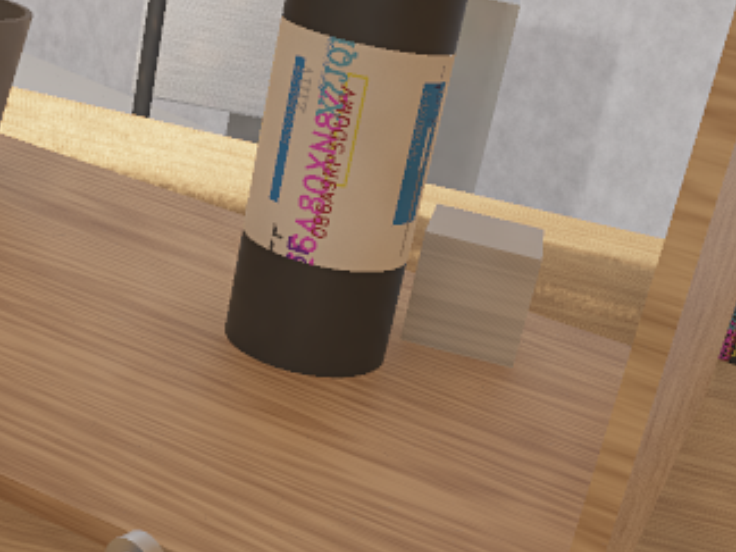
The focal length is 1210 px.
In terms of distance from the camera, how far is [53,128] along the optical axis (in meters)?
0.683

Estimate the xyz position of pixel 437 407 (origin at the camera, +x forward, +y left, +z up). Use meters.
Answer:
(0.417, -0.024, -0.045)

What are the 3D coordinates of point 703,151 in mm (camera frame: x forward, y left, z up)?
(230, -63, 24)

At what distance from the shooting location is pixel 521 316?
0.460 meters

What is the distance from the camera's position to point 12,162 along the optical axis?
1.908ft

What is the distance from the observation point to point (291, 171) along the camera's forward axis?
401 millimetres

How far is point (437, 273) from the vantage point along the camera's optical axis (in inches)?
18.10

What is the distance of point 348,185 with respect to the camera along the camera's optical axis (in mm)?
398

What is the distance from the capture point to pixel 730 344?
54.5 cm

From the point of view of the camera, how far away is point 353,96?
1.274 feet

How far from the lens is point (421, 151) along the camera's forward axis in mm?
407

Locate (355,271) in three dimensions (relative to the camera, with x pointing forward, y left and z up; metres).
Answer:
(0.410, 0.004, 0.002)
